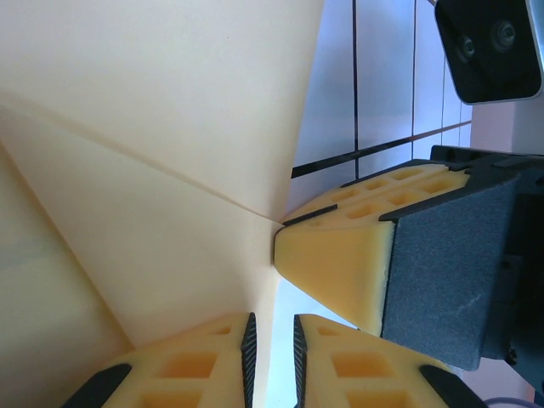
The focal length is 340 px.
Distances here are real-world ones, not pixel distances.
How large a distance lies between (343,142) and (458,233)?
0.078m

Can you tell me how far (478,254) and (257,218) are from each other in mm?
65

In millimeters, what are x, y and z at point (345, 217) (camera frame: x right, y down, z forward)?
(24, 4, 106)

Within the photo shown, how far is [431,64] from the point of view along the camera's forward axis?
27.0cm

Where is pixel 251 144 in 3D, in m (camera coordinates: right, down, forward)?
(-0.006, -0.019, 0.106)

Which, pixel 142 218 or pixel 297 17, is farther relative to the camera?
pixel 297 17

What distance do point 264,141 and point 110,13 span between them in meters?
0.056

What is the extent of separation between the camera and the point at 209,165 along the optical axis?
0.093m

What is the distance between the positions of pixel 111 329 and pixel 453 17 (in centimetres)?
15.5

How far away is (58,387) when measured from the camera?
0.218 feet

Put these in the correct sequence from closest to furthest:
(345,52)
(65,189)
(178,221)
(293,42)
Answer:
(65,189), (178,221), (293,42), (345,52)

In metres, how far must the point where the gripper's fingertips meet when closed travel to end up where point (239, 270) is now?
0.021

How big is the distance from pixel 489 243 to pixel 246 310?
7.5 centimetres

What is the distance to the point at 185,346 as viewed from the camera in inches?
2.84

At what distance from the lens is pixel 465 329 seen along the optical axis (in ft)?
0.323

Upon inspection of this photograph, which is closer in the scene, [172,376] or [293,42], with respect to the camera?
[172,376]

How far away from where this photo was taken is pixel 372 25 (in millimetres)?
171

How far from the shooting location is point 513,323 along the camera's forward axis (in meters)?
0.106

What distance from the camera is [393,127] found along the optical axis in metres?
0.209

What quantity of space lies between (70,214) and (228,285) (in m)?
0.051

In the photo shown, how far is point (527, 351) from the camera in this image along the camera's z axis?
0.338 ft

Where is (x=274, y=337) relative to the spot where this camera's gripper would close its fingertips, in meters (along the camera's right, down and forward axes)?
(0.000, 0.015, 0.032)

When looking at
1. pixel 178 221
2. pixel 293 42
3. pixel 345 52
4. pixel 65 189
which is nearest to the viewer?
pixel 65 189

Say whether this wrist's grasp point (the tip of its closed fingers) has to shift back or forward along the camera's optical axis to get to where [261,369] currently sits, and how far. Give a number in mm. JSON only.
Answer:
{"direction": "forward", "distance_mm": 26}

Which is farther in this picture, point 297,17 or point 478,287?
point 297,17

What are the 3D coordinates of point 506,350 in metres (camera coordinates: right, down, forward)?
(0.076, 0.046, 0.107)

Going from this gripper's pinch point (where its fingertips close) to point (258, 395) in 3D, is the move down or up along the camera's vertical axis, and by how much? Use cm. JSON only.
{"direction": "down", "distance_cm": 3.4}
